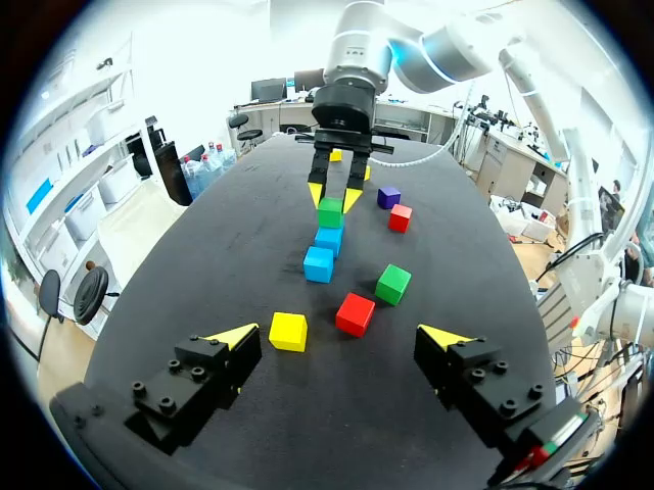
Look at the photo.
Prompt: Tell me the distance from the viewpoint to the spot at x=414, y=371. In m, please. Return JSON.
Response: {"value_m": 0.184}

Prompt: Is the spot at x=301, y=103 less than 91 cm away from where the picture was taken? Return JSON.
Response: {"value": false}

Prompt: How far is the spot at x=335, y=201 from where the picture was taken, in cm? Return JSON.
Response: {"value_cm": 28.7}

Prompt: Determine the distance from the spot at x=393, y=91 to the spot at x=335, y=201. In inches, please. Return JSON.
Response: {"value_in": 116.1}

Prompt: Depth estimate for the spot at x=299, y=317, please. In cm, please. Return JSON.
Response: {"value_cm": 19.9}

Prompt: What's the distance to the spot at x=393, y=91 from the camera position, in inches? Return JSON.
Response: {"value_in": 88.4}

